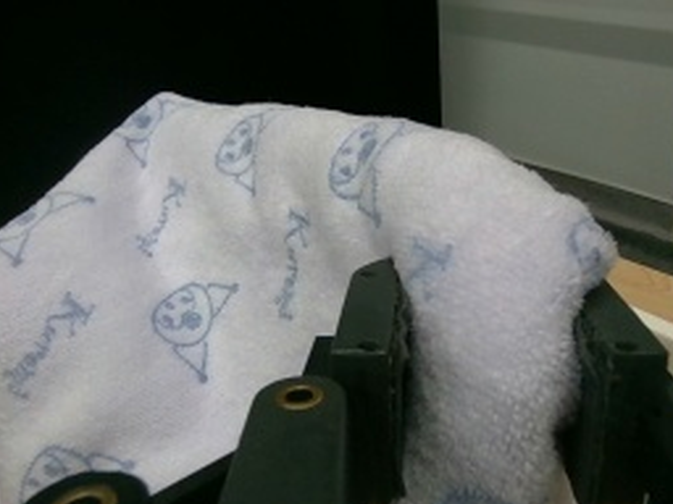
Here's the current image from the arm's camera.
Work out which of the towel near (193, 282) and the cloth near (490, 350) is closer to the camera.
The cloth
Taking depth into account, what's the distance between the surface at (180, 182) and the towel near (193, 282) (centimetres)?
3.4 cm
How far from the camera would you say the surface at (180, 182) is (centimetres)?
17.3 cm
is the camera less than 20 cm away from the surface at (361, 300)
Yes
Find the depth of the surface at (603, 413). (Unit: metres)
0.072 m
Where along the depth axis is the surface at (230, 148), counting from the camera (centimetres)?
16.5 cm
